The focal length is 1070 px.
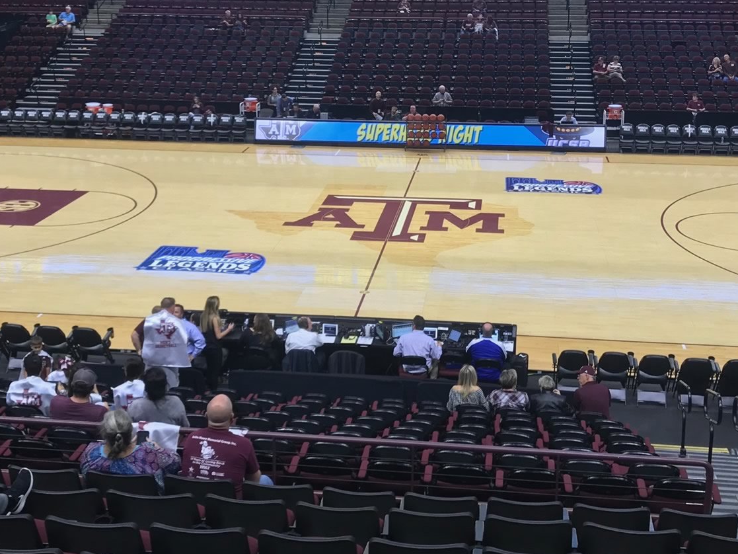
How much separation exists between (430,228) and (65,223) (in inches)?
292

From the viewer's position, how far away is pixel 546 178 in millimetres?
25929

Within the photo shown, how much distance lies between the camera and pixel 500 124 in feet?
97.5

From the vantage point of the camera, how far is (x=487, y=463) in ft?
29.0

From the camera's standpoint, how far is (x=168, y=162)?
27.7 meters

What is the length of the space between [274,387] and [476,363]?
251cm

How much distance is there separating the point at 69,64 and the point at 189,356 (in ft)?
79.4

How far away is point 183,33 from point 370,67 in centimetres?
684

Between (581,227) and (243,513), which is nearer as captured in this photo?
(243,513)

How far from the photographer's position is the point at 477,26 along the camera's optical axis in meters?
33.5

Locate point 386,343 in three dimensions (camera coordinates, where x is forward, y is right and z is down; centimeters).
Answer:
(1376, 23, 85)

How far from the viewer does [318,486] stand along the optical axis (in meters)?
8.93

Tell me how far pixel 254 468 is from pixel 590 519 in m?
2.26

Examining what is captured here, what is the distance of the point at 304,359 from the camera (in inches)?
535

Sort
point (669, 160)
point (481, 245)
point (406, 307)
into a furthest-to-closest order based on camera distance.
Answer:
point (669, 160)
point (481, 245)
point (406, 307)

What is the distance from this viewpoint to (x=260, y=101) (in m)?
31.7

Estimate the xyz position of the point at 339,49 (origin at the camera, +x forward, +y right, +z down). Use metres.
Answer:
(33.46, -0.94, -7.19)

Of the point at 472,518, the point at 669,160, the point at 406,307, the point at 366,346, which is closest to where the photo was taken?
the point at 472,518

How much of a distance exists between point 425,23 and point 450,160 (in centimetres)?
812

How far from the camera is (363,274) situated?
720 inches

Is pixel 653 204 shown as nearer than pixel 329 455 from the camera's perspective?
No

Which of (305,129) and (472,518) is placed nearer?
(472,518)

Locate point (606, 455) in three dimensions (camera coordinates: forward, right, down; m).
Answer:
(7.57, 1.67, 1.26)
